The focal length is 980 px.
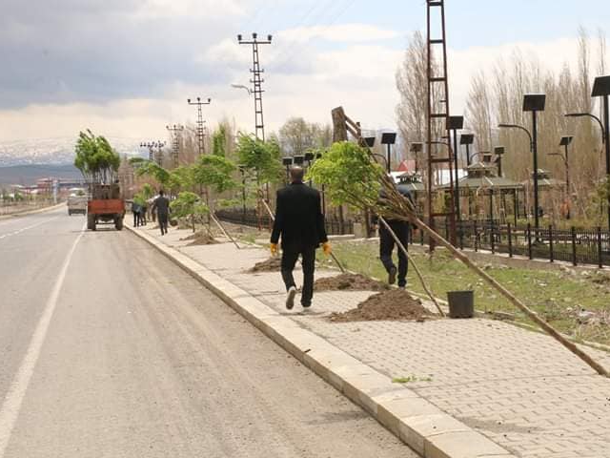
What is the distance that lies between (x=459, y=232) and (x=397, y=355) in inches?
753

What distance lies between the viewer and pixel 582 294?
16.1 meters

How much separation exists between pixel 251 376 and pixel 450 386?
2305 millimetres

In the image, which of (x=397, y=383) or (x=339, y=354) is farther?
(x=339, y=354)

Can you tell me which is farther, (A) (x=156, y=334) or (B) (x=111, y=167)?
(B) (x=111, y=167)

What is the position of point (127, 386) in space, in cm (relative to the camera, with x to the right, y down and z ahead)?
(-159, 141, 880)

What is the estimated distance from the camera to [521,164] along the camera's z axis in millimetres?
56109

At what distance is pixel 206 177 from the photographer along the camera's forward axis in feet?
94.7

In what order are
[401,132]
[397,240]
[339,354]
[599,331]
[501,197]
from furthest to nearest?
[401,132] > [501,197] > [397,240] > [599,331] > [339,354]

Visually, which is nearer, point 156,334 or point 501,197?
point 156,334

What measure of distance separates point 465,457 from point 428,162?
21.1m

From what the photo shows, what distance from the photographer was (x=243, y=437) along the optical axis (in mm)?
6783

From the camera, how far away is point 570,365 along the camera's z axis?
8444mm

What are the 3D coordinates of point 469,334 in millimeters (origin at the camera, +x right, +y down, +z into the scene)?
(1759, 1127, 10509)

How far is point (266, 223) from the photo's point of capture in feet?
161

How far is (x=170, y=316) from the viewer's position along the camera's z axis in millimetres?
14516

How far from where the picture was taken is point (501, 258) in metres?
24.2

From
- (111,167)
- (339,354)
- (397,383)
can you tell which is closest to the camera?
(397,383)

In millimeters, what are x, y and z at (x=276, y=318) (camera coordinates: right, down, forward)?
(-359, 1137, 12548)

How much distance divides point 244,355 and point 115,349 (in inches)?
62.9

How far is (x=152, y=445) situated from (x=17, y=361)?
14.2 ft

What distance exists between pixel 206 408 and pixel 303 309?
5.68 meters

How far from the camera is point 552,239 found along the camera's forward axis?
838 inches
